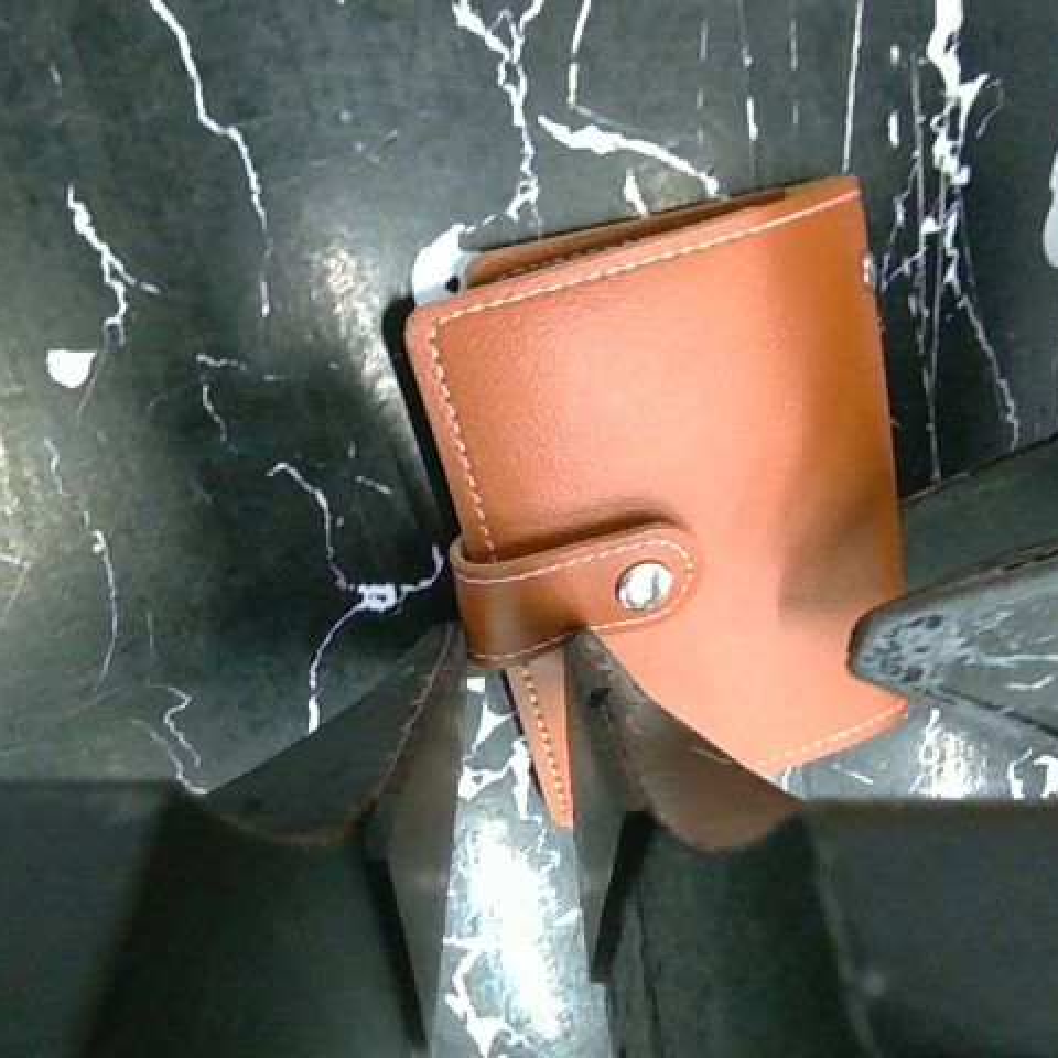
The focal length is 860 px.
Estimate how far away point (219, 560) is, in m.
0.13
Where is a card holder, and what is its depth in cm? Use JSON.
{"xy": [655, 395], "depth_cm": 13.5}
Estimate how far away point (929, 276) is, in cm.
16.5
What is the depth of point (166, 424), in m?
0.13
